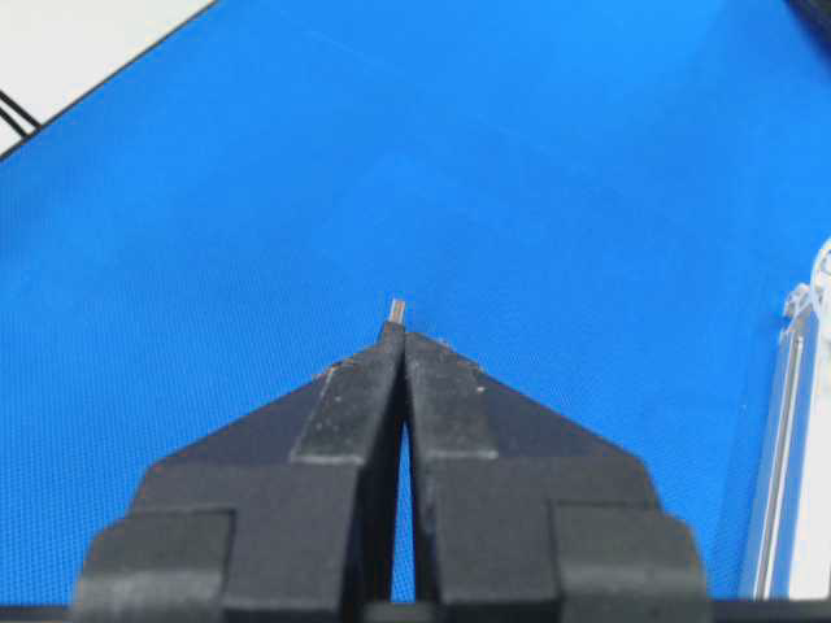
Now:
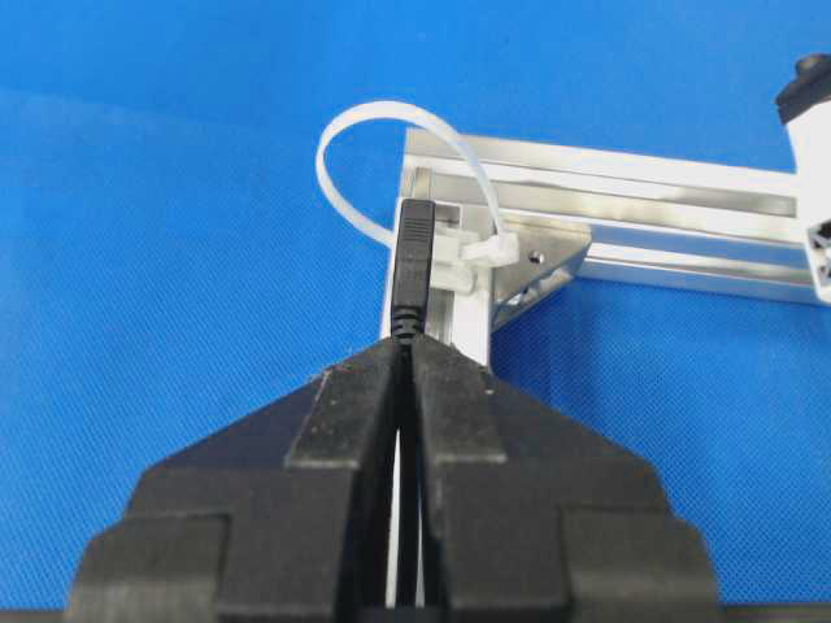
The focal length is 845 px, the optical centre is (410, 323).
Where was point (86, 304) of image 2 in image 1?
[546, 302]
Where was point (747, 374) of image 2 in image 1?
out of view
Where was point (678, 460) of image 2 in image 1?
out of view
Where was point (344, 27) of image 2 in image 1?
[746, 175]
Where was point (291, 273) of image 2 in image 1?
[700, 337]
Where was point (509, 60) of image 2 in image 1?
out of view
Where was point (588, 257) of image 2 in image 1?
out of view
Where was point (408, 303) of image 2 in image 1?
moved
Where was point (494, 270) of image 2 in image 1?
out of view
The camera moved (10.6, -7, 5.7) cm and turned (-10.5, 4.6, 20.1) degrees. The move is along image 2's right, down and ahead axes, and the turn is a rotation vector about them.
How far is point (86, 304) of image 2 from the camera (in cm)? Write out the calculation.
Same point in image 1: (546, 302)
Lens distortion: small
Corrected for the turn = (546, 302) rotated by (10.5, -4.6, -20.1) degrees = (438, 114)
Parallax in x = 438 - 86 = 352 px
Pixels from centre = 438 - 410 = 28 px
Depth = (focal length * move right - pixels from centre * move ahead) / parallax = (845 * 10.6 - 28 * 5.7) / 352 = (8957 - 159.6) / 352 = 8797.4 / 352 = 25.0 cm
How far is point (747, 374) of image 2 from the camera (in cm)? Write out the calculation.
Same point in image 1: out of view, so can't triangulate
Estimated depth: about 25.4 cm
